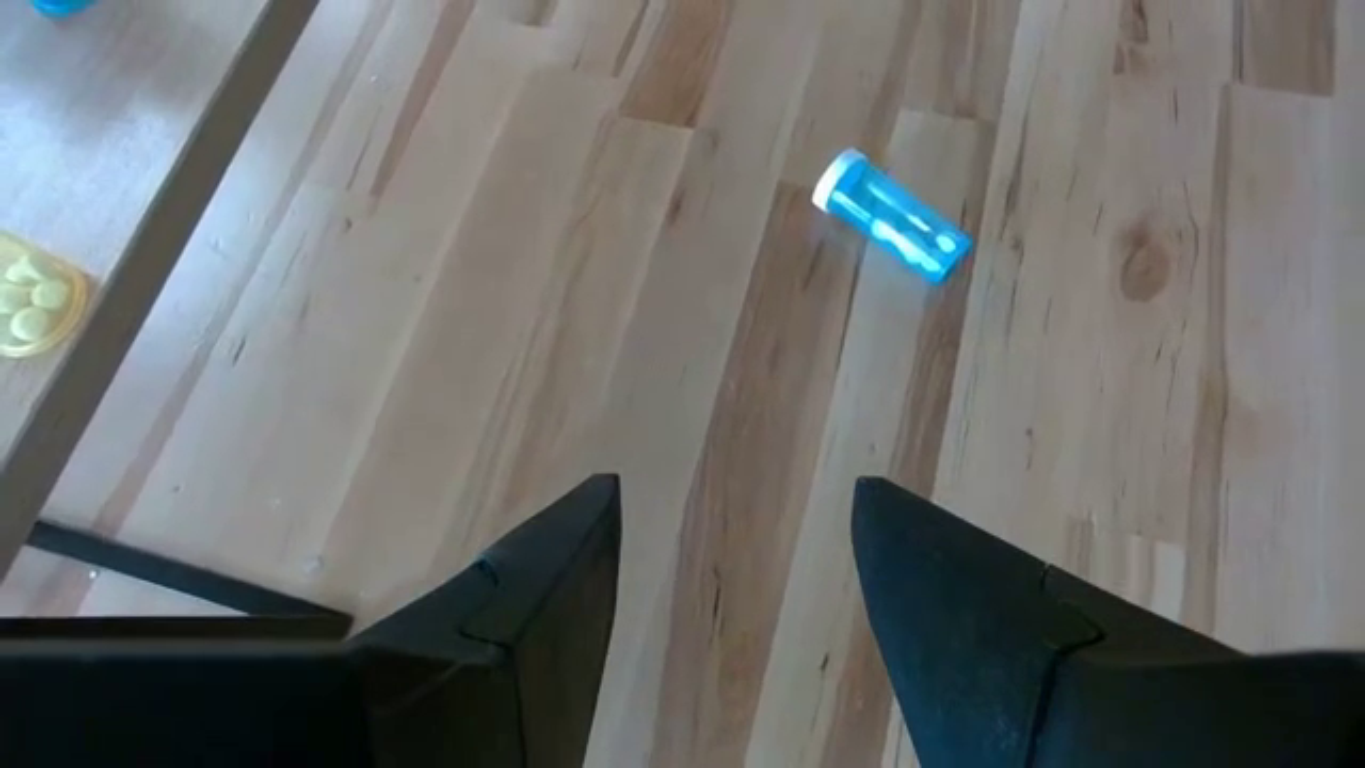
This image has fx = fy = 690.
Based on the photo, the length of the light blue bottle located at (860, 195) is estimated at 0.063 meters.
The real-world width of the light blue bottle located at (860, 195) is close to 0.022 meters.
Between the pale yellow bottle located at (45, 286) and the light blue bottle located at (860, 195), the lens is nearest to the pale yellow bottle.
